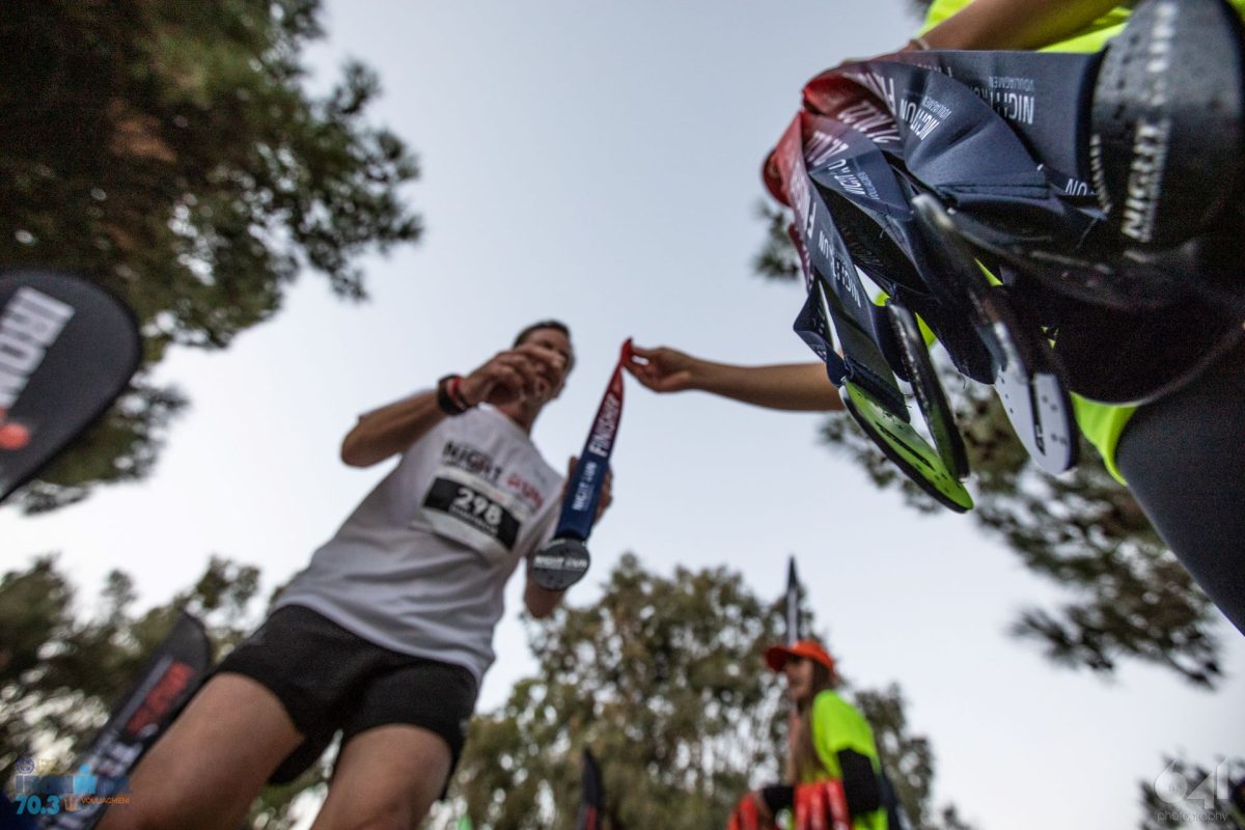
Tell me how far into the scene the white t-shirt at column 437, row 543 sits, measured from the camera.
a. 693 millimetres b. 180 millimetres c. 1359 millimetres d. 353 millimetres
c
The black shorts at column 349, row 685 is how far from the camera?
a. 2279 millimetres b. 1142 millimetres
b
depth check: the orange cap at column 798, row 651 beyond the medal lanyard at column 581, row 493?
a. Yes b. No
a
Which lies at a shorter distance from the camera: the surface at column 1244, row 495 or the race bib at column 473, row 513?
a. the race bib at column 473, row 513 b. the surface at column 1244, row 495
b
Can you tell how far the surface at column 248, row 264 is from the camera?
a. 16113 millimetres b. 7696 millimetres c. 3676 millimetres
c
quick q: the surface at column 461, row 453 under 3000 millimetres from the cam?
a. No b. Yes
b
